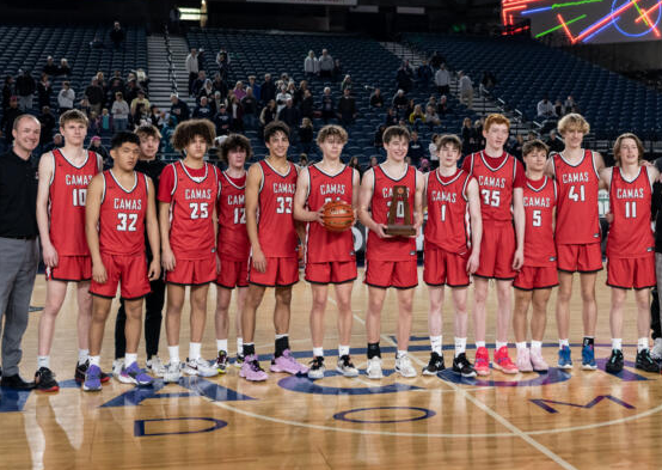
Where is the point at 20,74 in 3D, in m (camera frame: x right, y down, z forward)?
(-6.76, -3.49, 17.42)

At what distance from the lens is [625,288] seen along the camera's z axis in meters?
5.97

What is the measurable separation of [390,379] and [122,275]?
2038 millimetres

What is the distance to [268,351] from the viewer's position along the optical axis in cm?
681

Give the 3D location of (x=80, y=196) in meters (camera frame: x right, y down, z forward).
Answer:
(-1.70, -0.26, 5.43)

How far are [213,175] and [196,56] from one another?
15.0 meters

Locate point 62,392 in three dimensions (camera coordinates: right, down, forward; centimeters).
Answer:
(-183, 107, 546)

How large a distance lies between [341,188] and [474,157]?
3.42 feet

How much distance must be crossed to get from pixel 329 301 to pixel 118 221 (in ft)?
14.9

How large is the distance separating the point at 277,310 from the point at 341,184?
1.03 meters

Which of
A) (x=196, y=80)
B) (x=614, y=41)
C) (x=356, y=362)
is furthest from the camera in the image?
(x=614, y=41)

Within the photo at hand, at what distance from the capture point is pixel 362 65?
23.7m

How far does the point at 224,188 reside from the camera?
5.86 metres

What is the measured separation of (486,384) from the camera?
18.7 feet

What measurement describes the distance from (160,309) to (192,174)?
1172mm

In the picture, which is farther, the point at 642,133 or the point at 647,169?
the point at 642,133

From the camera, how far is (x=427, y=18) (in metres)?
30.3

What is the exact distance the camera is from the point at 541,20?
99.6 feet

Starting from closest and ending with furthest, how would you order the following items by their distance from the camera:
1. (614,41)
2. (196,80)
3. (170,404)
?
(170,404) → (196,80) → (614,41)

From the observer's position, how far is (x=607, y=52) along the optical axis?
29007 millimetres

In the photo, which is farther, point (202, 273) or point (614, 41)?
point (614, 41)

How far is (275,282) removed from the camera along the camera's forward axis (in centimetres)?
576
